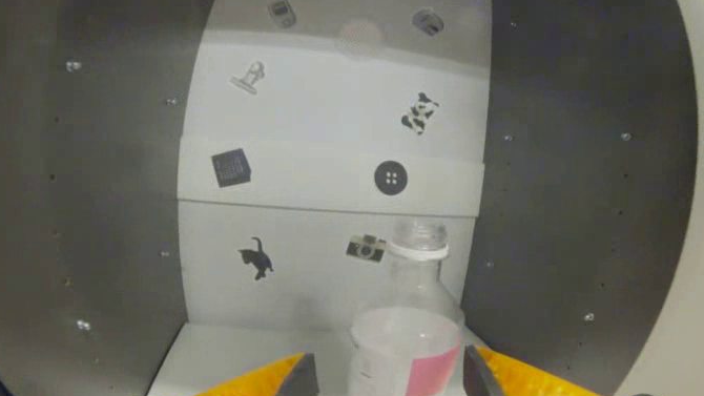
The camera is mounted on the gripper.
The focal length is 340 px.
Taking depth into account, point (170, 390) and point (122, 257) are 15 cm apart.
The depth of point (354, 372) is 17 cm.
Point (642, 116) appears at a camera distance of 17 cm.
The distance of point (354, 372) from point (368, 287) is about 24 cm.
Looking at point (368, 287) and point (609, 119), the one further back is point (368, 287).
